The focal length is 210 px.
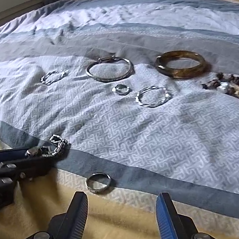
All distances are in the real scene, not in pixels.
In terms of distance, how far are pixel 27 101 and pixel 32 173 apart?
0.14 m

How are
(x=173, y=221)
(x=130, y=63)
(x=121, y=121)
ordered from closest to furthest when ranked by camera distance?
1. (x=173, y=221)
2. (x=121, y=121)
3. (x=130, y=63)

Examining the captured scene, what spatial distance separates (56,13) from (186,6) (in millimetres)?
651

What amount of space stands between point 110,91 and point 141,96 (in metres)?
0.04

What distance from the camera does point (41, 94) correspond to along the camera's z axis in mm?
279

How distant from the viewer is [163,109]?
21.8 cm

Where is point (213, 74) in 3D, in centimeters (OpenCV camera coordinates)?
(12.6, -6.3, 26.1)

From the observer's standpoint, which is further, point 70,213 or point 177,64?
point 177,64

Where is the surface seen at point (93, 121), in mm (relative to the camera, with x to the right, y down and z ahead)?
(-27, 2, 221)

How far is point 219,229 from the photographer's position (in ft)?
0.37

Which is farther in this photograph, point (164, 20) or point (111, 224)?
point (164, 20)

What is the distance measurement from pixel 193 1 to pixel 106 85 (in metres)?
0.76

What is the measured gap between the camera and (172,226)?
82 mm

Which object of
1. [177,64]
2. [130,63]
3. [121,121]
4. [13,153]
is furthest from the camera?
[130,63]

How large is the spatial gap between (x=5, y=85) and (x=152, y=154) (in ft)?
0.95

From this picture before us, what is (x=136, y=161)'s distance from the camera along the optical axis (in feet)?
0.56

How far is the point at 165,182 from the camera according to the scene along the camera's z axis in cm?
15.1

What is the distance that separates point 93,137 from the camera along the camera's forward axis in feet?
0.66

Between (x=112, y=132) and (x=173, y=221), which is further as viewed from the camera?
(x=112, y=132)

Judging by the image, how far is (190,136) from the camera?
181mm

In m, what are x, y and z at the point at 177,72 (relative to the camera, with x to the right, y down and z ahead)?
(0.077, -0.065, 0.269)

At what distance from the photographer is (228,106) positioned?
204 millimetres

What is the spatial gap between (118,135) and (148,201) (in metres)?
0.08
